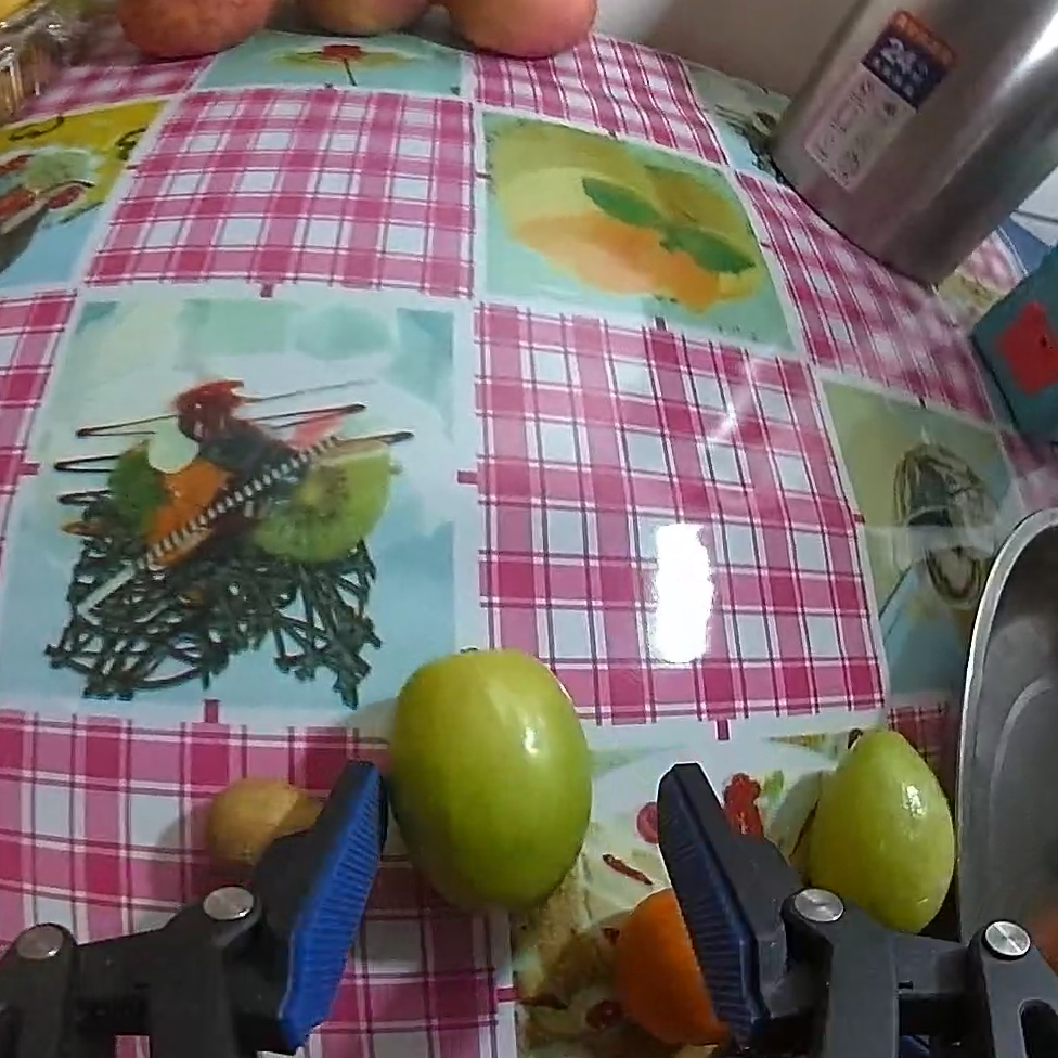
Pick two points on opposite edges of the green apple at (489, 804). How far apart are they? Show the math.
Physical size ≈ 4.9 cm
Edges: (486, 910), (494, 651)
Size in pixels = √((494 − 486)² + (910 − 651)²) = 259 px
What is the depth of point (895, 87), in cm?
18.7
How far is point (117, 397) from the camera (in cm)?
14.9
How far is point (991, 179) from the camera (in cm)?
20.3
